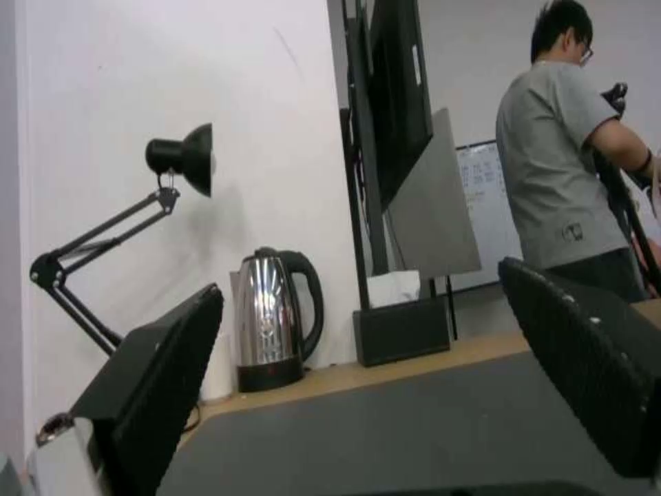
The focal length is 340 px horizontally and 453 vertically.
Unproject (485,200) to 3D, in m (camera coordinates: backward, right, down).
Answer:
(-2.814, 1.302, -0.334)

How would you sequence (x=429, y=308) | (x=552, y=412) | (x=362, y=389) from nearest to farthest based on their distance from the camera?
(x=552, y=412)
(x=362, y=389)
(x=429, y=308)

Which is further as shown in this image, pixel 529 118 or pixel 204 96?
pixel 529 118

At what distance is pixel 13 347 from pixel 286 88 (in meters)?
0.815

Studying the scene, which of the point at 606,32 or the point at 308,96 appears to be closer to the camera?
the point at 308,96

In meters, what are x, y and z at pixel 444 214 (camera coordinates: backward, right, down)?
(-1.827, 0.618, -0.157)

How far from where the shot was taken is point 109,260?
2.767ft

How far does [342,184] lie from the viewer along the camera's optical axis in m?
0.890

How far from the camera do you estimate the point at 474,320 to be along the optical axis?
301.7 cm

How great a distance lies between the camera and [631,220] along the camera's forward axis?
1.255 metres

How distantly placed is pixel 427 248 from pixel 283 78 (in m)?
1.304

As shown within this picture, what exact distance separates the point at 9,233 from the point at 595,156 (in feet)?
5.959

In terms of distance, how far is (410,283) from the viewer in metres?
0.810

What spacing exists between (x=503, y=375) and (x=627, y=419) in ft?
1.466

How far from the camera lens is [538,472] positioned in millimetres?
231

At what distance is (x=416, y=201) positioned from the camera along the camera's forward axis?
1899 mm

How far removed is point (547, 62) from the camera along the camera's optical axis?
4.192 feet

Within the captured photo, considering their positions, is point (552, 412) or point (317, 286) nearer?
point (552, 412)

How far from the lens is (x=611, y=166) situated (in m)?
1.234

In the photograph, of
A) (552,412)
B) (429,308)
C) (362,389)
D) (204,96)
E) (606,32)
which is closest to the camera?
(552,412)

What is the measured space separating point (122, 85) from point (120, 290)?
1.369 feet

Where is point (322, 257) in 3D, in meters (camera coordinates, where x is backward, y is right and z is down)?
(-0.862, -0.022, 0.009)

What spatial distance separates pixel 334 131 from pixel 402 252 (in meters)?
1.285
